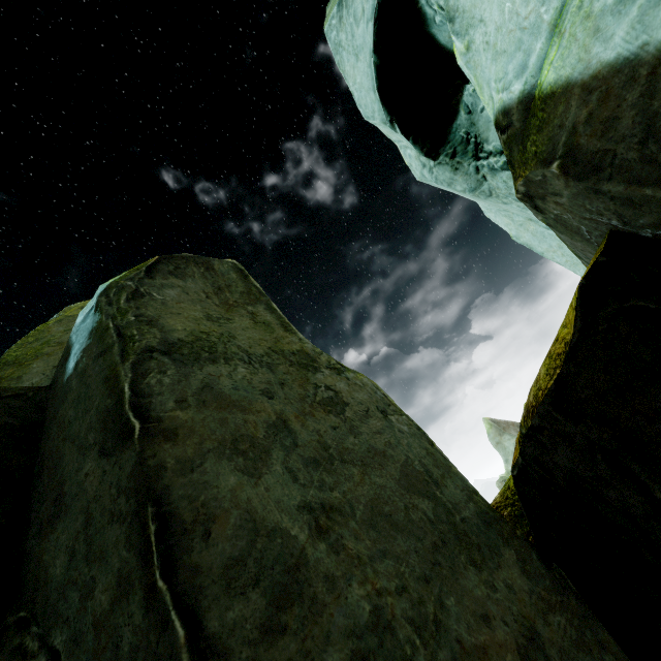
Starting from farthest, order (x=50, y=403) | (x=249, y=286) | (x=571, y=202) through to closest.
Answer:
(x=249, y=286) → (x=50, y=403) → (x=571, y=202)

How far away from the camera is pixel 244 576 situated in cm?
88

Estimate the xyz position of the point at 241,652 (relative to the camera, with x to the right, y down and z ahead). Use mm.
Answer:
(-209, 752, 773)

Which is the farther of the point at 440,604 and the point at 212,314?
the point at 212,314

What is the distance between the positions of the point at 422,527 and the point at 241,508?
652 mm

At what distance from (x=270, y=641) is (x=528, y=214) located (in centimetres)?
353

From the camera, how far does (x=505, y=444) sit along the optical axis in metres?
43.0

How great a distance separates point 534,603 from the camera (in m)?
1.09

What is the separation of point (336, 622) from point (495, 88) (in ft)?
6.12

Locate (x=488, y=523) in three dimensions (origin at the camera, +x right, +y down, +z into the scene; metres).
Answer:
(0.62, 0.76, 1.30)

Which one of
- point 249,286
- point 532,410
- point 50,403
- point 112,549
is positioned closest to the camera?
point 112,549

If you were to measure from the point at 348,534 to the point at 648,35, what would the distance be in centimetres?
156

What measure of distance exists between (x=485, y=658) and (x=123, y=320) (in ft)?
6.14

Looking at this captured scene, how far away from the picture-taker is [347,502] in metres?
1.16

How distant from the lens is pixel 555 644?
1.01m

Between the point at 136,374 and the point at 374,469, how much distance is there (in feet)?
3.31

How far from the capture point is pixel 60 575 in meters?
0.98

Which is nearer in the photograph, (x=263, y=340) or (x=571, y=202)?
(x=571, y=202)

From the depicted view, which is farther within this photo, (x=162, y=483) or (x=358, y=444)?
(x=358, y=444)

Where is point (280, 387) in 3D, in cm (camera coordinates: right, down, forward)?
(-23, 26, 151)

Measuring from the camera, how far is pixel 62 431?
1339 millimetres

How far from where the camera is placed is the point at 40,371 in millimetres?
2301

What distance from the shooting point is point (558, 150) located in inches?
40.6
